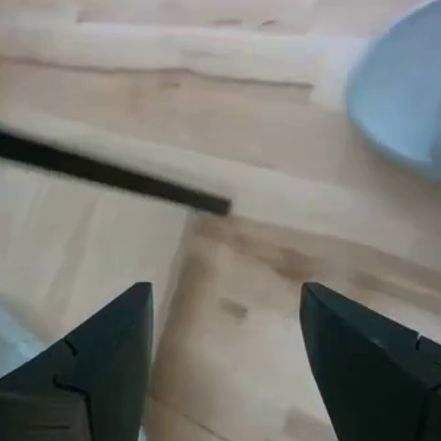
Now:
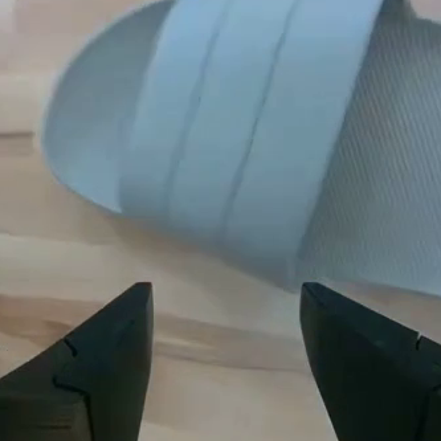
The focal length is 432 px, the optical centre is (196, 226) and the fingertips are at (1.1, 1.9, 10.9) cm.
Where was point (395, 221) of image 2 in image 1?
out of view
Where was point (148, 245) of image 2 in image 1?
[412, 194]
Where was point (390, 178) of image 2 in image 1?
out of view
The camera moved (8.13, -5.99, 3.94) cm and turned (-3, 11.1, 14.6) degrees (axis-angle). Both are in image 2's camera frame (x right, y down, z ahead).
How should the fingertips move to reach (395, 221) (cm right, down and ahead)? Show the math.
Match in image 1: out of view, so can't triangulate
Depth ≈ 16.7 cm
Right of the camera = (x − centre x) × depth / focal length = (395 − 196) × 16.7 / 432 = 7.7 cm
Down from the camera = (y − centre y) × depth / focal length = (221 − 226) × 16.7 / 432 = -0.2 cm
Offset = (right, down, depth) − fingertips = (7.7, -0.2, 16.7) − (1.1, 1.9, 10.9) = (6.6, -2.1, 5.8) cm
Between the fingers? no
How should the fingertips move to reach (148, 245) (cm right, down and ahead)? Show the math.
Match in image 1: (412, 194)
Lens distortion: small
Corrected for the turn = (412, 194) rotated by (3, -11.1, -14.6) degrees = (301, 134)
Parallax in x = 301 − 148 = 153 px
Pixels from centre = 301 − 196 = 105 px
Depth = (focal length × move right − pixels from centre × move ahead) / parallax = (432 × 8.13 − 105 × 3.94) / 153 = (3512.16 − 413.7) / 153 = 3098.46 / 153 = 20.3 cm
Right of the camera = (x − centre x) × depth / focal length = (148 − 196) × 20.3 / 432 = -2.3 cm
Down from the camera = (y − centre y) × depth / focal length = (245 − 226) × 20.3 / 432 = 0.9 cm
Offset = (right, down, depth) − fingertips = (-2.3, 0.9, 20.3) − (1.1, 1.9, 10.9) = (-3.4, -1.0, 9.4) cm
Between the fingers? no
